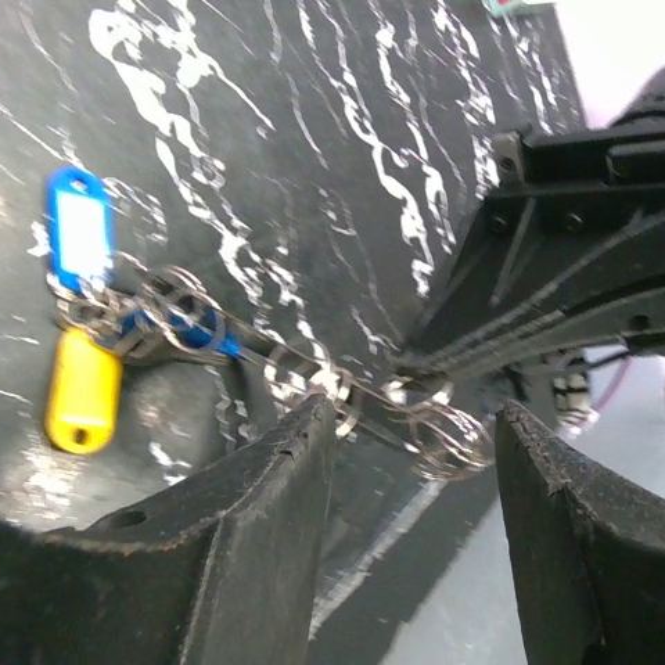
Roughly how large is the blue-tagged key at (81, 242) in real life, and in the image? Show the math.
Actual size ≈ 4.6 cm
Endpoints: (75, 167), (85, 285)
Apparent size = sqrt((85 - 75)^2 + (285 - 167)^2) = 118 px
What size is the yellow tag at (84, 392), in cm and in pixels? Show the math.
Actual size ≈ 4.2 cm
Endpoints: (75, 453), (93, 342)
Apparent size = sqrt((93 - 75)^2 + (453 - 342)^2) = 112 px
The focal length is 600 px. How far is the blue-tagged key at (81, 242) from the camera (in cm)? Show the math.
Depth = focal length * actual size / apparent size = 600 * 4.6 / 118 = 23.4 cm
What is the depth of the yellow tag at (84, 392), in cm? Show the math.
Depth = focal length * actual size / apparent size = 600 * 4.2 / 112 = 22.5 cm
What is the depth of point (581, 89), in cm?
67.4
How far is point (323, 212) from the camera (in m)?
0.336
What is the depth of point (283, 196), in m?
0.315
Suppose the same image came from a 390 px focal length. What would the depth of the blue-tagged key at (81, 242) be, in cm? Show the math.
Depth = focal length * actual size / apparent size = 390 * 4.6 / 118 = 15.2 cm
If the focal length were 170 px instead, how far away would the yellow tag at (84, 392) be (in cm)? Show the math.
Depth = focal length * actual size / apparent size = 170 * 4.2 / 112 = 6.4 cm
